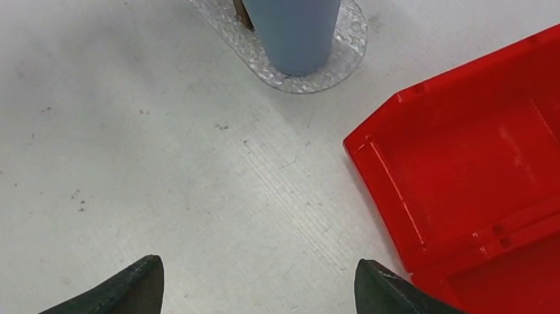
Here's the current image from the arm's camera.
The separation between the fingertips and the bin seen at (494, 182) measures thirty centimetres.
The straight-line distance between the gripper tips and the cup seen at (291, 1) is twenty-one centimetres.
